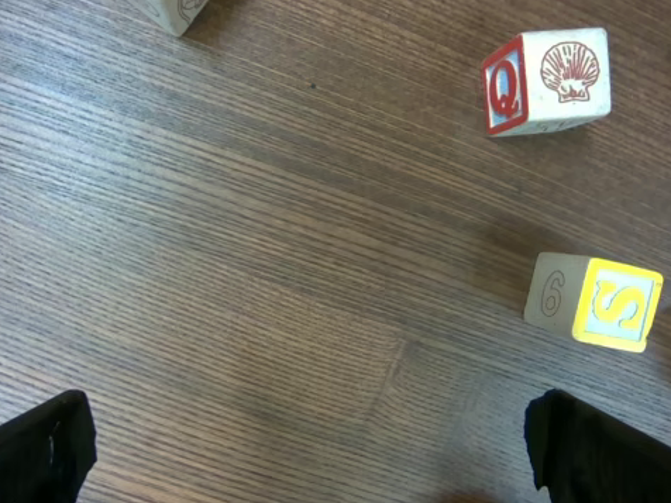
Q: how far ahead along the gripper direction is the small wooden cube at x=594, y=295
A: Approx. 0.064m.
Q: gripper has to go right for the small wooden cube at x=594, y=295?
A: Yes.
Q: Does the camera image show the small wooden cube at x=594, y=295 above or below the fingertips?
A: Above.
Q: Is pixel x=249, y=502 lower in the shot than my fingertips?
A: Yes.
